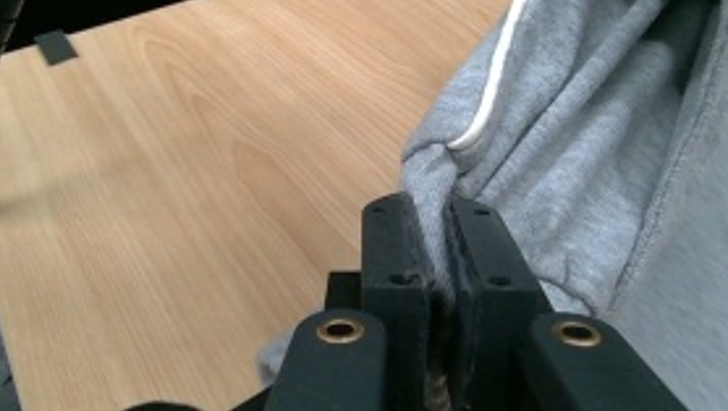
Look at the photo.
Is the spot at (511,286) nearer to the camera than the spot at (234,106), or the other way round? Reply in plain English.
Between the spot at (511,286) and the spot at (234,106), the nearer to the camera turns out to be the spot at (511,286).
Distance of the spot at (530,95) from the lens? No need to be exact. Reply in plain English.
The scene depth at the spot at (530,95) is 6 inches.
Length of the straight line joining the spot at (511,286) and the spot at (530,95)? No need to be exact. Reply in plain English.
The distance separating the spot at (511,286) and the spot at (530,95) is roughly 3 inches.
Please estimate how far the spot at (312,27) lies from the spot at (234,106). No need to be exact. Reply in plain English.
The distance separating the spot at (312,27) and the spot at (234,106) is roughly 4 inches.
